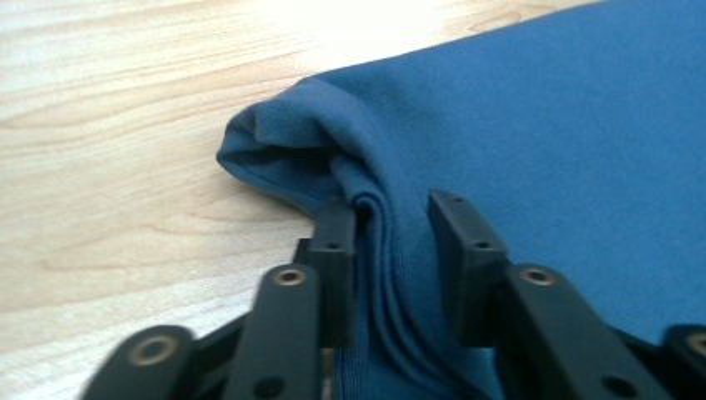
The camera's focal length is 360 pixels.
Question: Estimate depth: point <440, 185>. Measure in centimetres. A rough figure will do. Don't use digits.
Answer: Ten centimetres.

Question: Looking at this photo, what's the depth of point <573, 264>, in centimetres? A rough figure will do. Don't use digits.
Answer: Ten centimetres.

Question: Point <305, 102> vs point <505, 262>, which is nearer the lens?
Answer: Point <505, 262>.

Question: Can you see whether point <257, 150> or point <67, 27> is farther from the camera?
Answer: Point <67, 27>.

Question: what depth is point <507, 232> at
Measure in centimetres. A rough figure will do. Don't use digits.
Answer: Ten centimetres.

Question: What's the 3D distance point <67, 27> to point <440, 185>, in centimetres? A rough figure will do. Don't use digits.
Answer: Sixteen centimetres.

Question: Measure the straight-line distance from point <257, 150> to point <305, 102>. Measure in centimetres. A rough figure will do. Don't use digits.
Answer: Two centimetres.

